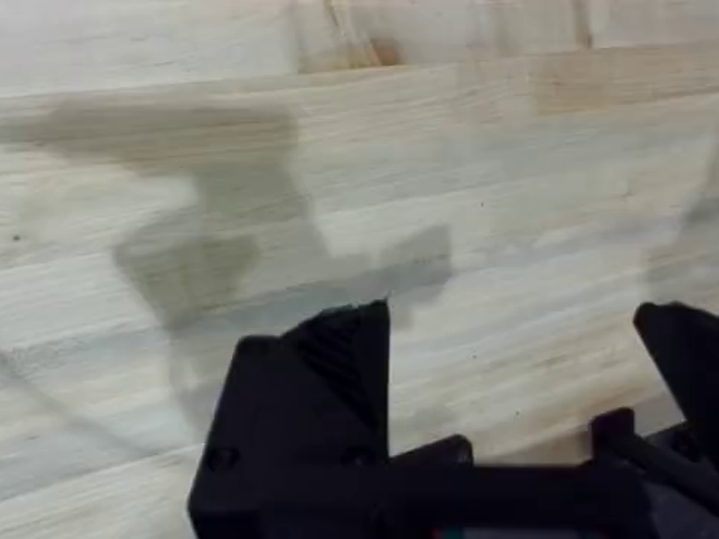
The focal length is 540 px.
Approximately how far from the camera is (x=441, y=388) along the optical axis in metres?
0.428

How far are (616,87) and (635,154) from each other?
0.060 meters

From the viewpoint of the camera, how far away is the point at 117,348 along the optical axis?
1.141ft

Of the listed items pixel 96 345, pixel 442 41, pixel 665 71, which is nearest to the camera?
pixel 96 345

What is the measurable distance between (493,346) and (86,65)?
340mm

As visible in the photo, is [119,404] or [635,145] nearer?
[119,404]

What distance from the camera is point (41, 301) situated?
0.330 m

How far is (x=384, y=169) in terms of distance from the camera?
0.383m

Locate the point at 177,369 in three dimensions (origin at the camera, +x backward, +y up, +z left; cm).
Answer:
(-36.1, -6.5, 11.8)

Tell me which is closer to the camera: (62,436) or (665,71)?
(62,436)

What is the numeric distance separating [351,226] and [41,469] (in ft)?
0.808

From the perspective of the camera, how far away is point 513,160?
1.364ft

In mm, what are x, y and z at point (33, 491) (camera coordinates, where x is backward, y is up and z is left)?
(-346, -137, 200)

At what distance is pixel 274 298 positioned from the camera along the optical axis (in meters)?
0.374

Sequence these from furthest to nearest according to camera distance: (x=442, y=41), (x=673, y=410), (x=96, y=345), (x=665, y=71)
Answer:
1. (x=673, y=410)
2. (x=665, y=71)
3. (x=442, y=41)
4. (x=96, y=345)

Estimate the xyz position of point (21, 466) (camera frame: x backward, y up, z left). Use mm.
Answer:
(-341, -119, 204)

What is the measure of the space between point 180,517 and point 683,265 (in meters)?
0.471

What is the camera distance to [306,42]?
1.159 feet

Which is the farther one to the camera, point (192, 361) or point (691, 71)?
point (691, 71)

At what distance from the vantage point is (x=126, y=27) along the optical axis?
1.053 ft

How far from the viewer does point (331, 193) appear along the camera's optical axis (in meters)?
0.375

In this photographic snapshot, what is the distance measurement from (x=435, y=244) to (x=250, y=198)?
138mm

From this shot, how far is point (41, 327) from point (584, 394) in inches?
16.69
